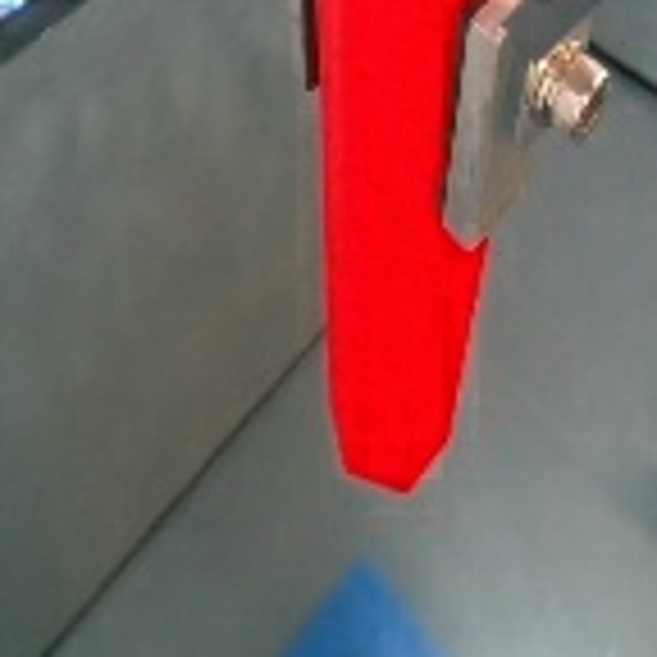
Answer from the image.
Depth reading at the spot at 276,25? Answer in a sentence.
It's 45.2 cm away.
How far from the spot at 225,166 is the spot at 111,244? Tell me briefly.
Best guess: 7.8 cm.
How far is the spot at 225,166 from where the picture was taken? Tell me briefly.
44.1 cm or so.
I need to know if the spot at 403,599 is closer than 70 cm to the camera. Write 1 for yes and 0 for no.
1
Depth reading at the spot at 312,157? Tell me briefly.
Looks like 47.1 cm.
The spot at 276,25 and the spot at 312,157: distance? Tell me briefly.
About 6.8 cm.
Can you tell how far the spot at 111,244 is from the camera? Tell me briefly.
Maybe 40.8 cm.
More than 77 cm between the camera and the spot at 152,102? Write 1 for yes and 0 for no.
0
